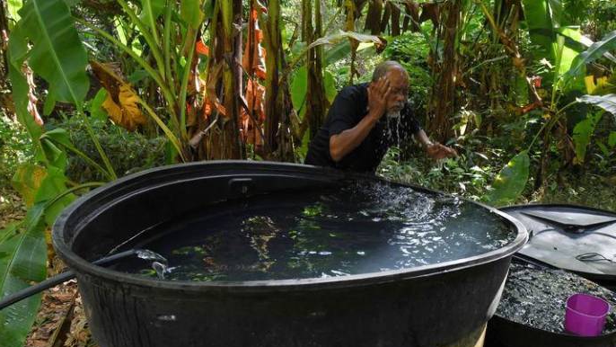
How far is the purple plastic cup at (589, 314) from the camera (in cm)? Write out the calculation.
Opposite edges: (565, 311), (609, 311)
Real span ≈ 18.9 cm
Span in pixels = 609 - 565 = 44 px
Focal length ≈ 540 px
Distance from the camera = focal length * real span / span in pixels = 540 * 18.9 / 44 = 232.0 cm
